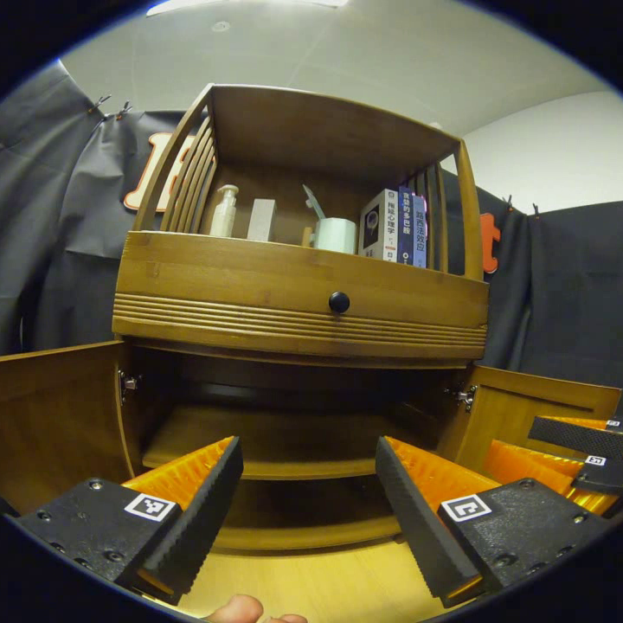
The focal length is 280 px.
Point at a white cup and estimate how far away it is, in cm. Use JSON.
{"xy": [337, 230], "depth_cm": 47.0}
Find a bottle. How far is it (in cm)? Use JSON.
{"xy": [226, 208], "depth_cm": 51.4}
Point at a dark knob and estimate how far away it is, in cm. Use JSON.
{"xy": [337, 301], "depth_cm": 31.1}
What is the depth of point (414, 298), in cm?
34.2
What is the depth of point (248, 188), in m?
0.656
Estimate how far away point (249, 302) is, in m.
0.302
